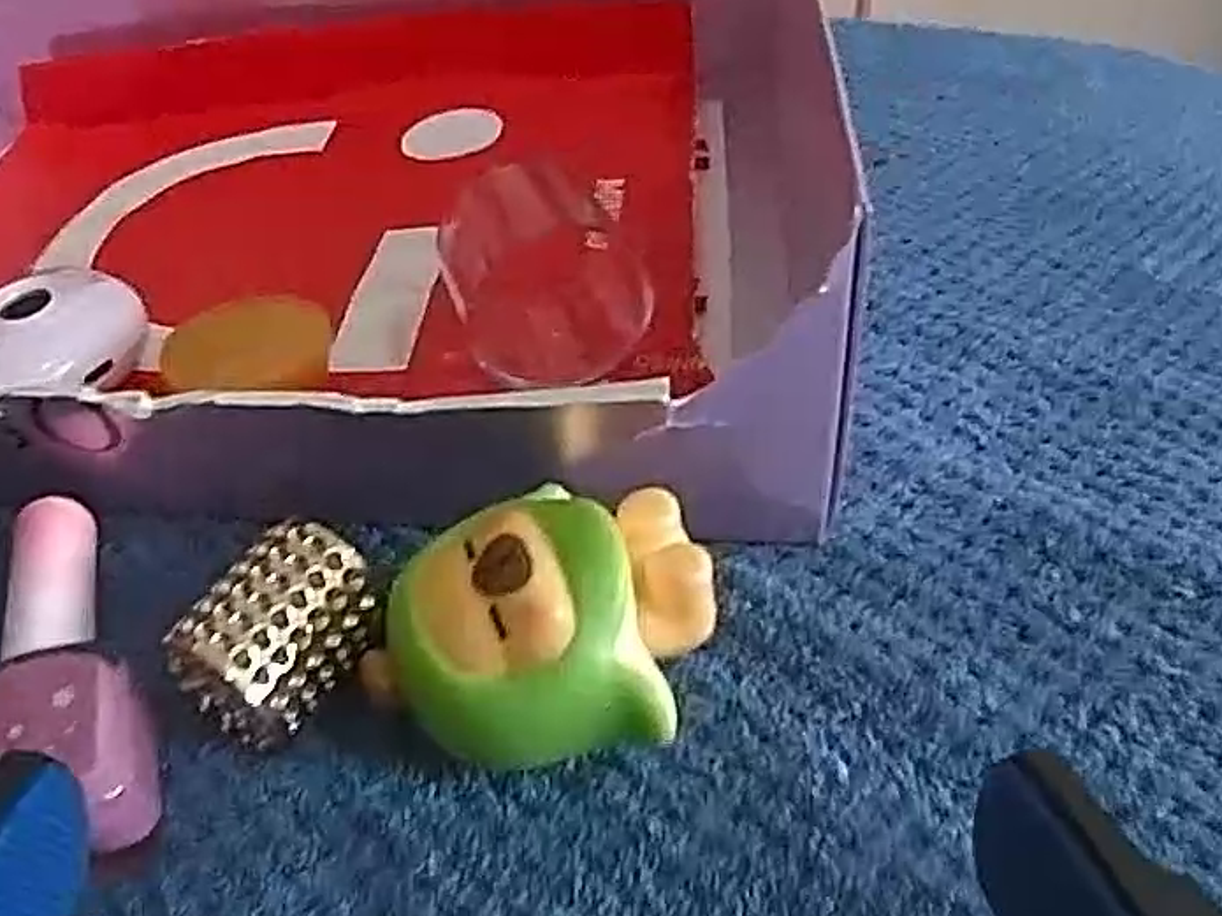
(1) Sweeping the pale pink round gadget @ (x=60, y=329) away from the green toy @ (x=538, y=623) means moving it which way in the image, left or right?
Options: right | left
Solution: left
(2) If a fog effect that thickens with distance were added to this image, which of the pale pink round gadget or the green toy would stay more clearly visible?
Options: the green toy | the pale pink round gadget
Solution: the green toy
(3) To tow the pale pink round gadget toward the nearer side edge of the picture, do you pull it right?
Options: no | yes
Solution: no
